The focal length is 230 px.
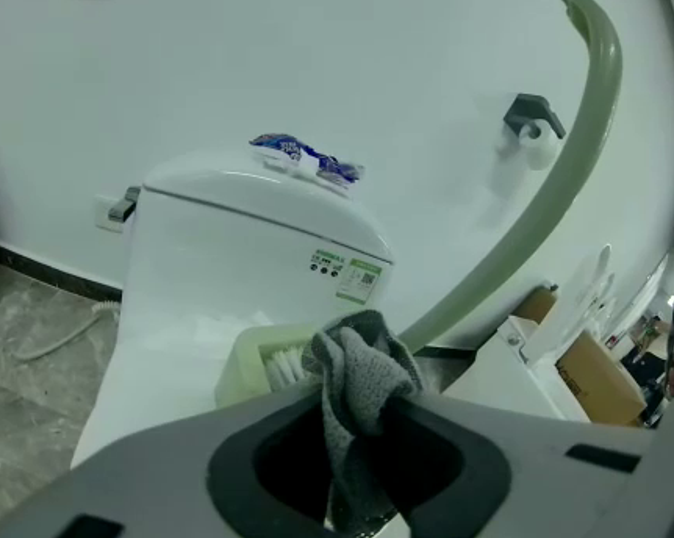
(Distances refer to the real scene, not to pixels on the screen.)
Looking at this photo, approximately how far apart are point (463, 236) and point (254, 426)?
0.839 metres

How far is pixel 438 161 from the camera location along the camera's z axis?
578 mm

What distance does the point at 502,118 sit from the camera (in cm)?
51.8

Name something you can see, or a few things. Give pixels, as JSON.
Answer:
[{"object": "bunched grey cloth", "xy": [363, 376]}]

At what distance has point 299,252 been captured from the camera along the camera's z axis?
1.056 feet

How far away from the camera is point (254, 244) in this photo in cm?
29.9

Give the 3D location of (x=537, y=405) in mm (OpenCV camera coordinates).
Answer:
(705, 492, 608)

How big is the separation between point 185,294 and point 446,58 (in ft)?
2.378

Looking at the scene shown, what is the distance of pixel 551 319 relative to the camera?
0.650m

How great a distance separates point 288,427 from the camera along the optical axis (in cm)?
7.1

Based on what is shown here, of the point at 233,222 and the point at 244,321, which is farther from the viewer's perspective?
the point at 244,321

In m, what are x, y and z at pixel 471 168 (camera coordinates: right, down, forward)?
(0.392, -0.298, 0.601)

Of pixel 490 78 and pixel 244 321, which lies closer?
pixel 244 321

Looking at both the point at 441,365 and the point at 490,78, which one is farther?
the point at 441,365

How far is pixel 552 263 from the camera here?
957 millimetres

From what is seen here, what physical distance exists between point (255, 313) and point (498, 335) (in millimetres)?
926

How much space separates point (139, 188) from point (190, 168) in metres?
0.074

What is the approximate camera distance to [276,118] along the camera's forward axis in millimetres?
458
